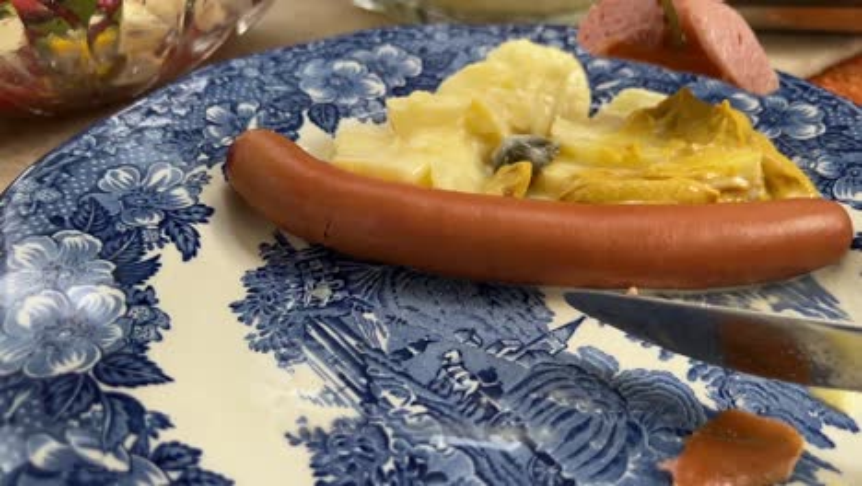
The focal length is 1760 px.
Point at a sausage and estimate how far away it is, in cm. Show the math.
Pixel: (531, 229)
Edge pixels: (232, 185), (840, 256)
Size in the image = sqrt((840 - 232)**2 + (256 - 185)**2) = 612 px
True size ~ 15.0 cm
Depth = focal length * true size / size in the image = 1760 * 15.0 / 612 = 43.1 cm
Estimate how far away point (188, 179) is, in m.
0.468
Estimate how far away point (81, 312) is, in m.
0.404
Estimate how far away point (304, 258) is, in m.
0.447
